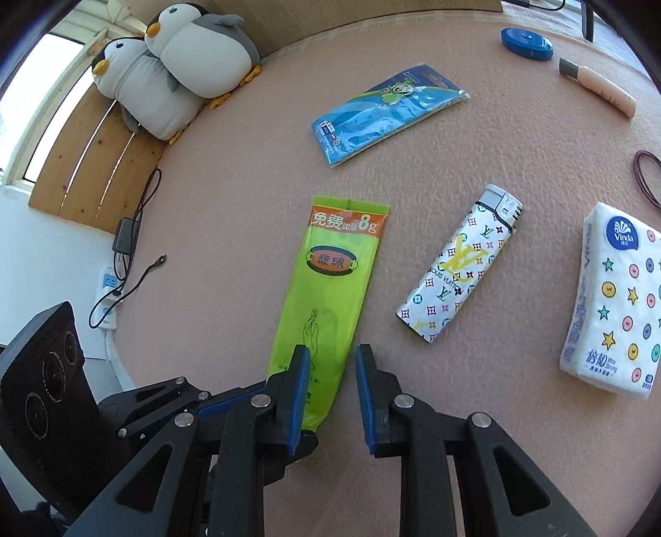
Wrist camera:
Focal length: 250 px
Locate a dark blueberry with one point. no dark blueberry in view
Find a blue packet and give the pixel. column 388, row 112
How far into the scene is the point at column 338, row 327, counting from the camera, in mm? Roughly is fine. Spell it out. one hundred thirty-one millimetres
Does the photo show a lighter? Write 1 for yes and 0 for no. 1
